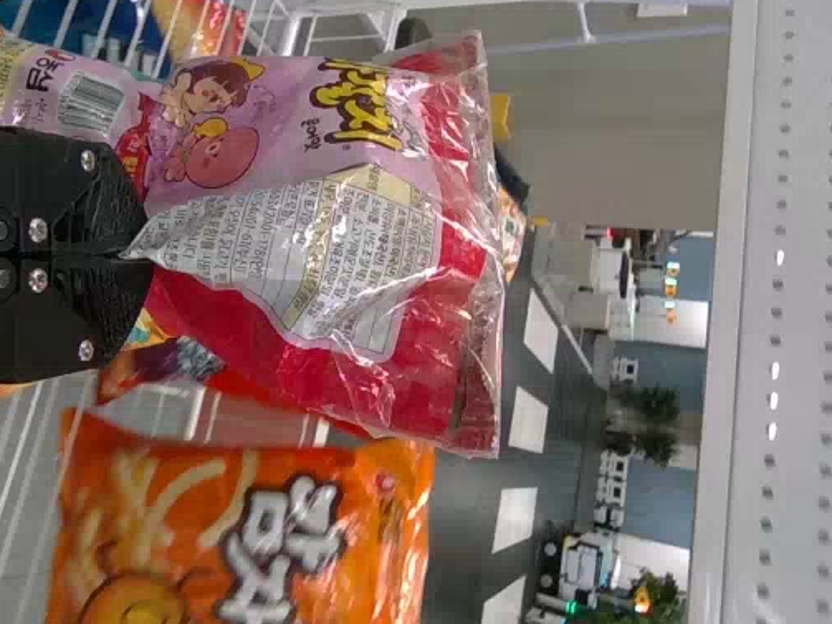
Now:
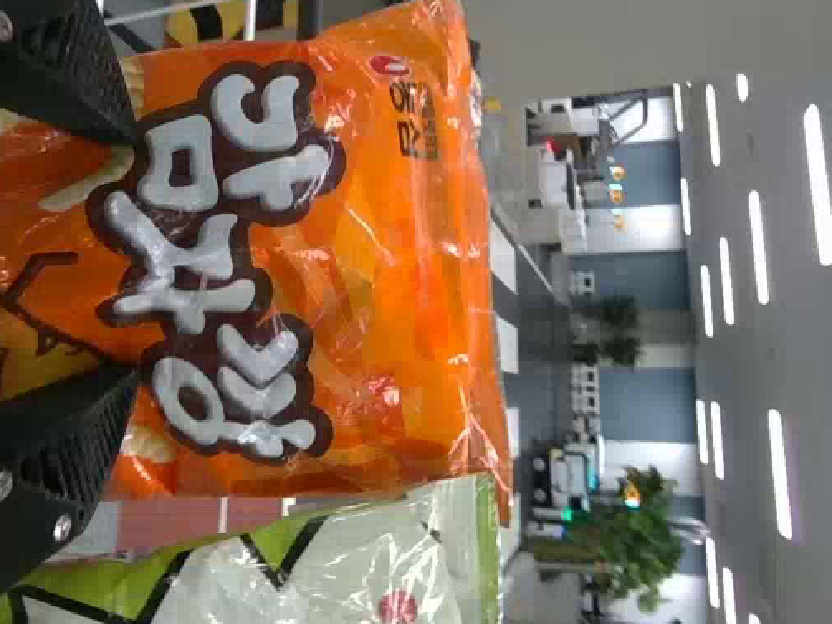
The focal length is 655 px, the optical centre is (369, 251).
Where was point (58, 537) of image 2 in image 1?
on the gripper
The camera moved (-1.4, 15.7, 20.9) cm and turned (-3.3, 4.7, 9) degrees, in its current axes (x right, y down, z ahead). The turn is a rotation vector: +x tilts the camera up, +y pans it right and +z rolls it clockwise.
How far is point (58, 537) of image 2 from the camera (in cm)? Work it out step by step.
Match in image 1: it moves with the camera, so can't triangulate
Estimated depth ~ 11.9 cm
